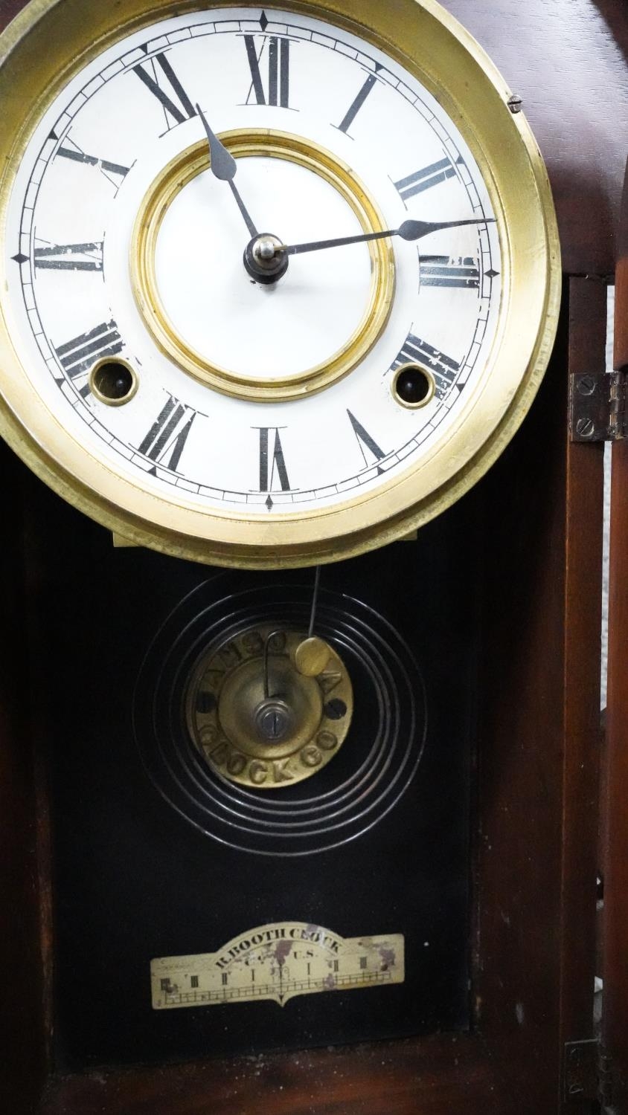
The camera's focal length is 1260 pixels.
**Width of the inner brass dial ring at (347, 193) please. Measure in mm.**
80 millimetres

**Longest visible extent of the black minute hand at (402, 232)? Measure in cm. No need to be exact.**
6 centimetres

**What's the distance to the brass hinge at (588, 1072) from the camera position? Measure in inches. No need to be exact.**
16 inches

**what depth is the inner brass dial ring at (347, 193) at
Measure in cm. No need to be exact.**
37 centimetres

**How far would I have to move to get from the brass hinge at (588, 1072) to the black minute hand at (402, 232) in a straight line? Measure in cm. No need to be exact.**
27 centimetres

